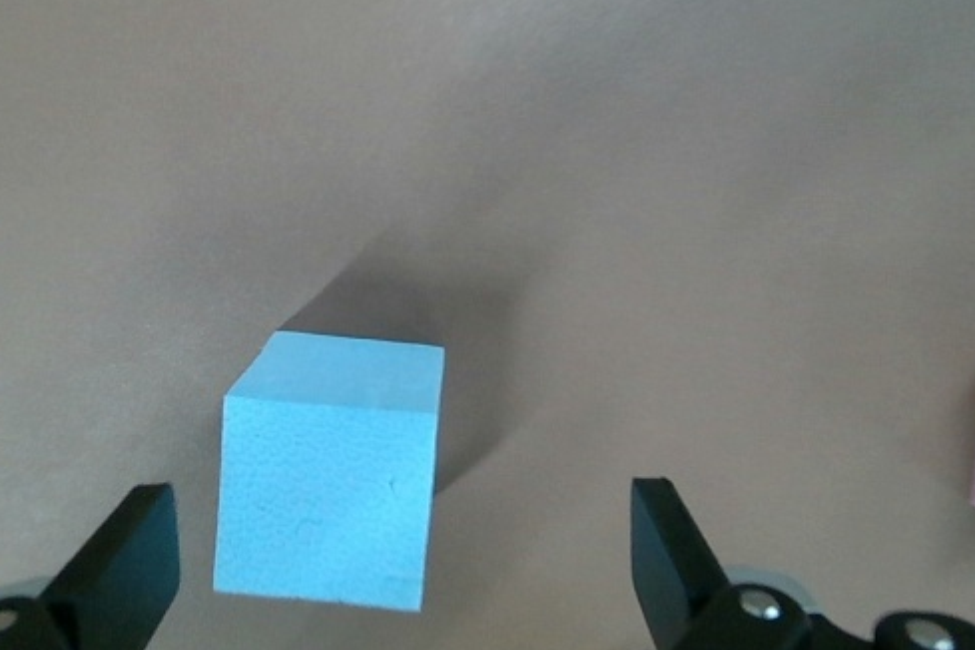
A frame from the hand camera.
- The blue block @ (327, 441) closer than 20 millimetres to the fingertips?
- No
